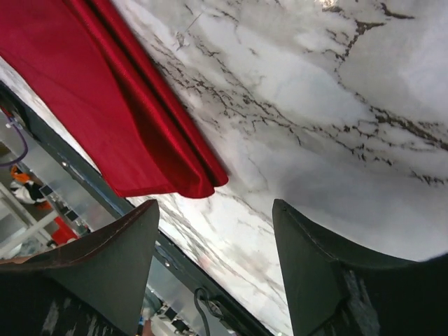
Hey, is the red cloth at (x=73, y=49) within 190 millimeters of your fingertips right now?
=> Yes.
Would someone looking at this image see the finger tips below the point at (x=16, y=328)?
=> No.
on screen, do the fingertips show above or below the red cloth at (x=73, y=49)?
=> Below.
